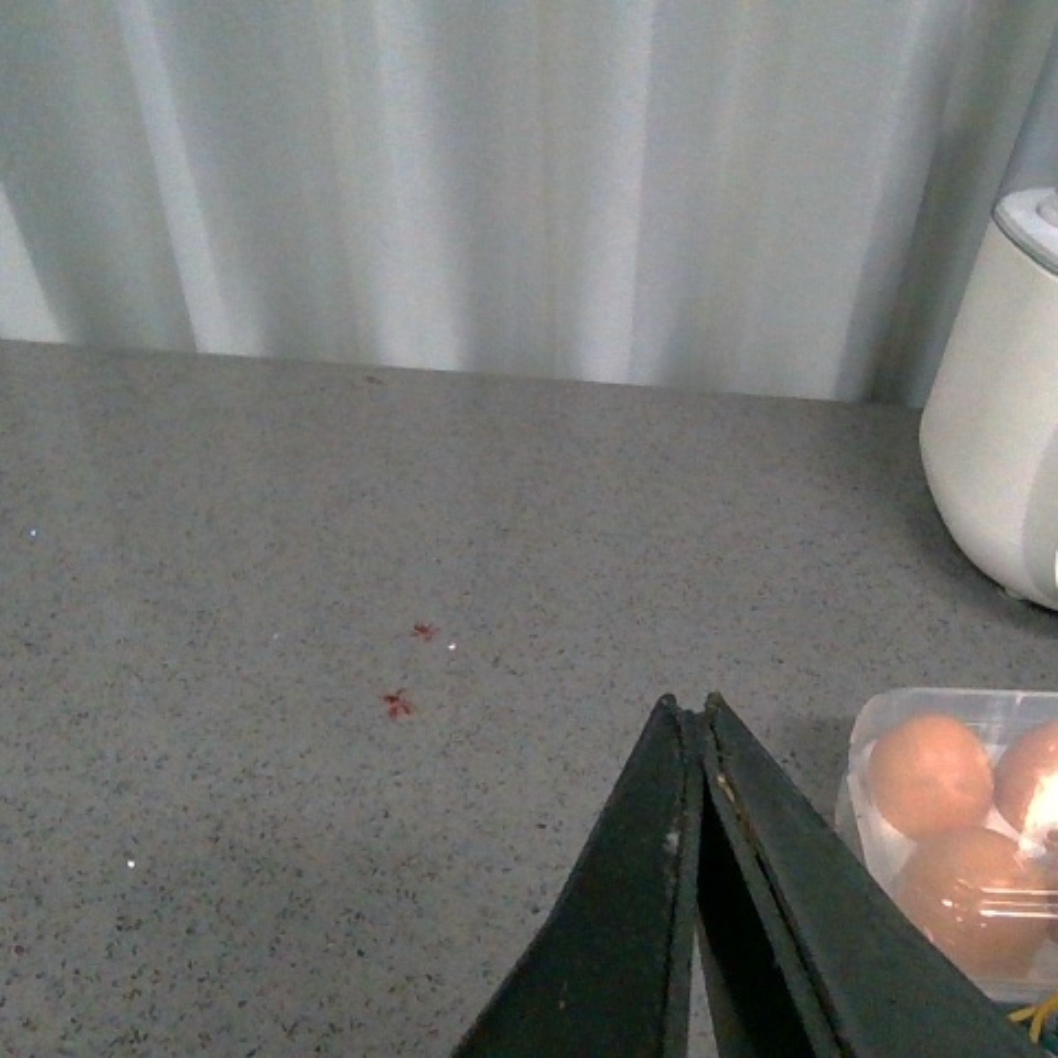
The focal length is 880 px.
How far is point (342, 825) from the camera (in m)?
0.319
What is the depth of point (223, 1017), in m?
0.261
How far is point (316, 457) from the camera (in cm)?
55.1
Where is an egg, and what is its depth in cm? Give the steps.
Position in the image: (931, 770)
Edge pixels: (868, 787), (989, 760)
Size in the image = sqrt((989 - 868)^2 + (787 - 760)^2) = 124 px
True size ≈ 4.1 cm
Distance from the camera = focal length * true size / size in the image = 880 * 4.1 / 124 = 29.1 cm
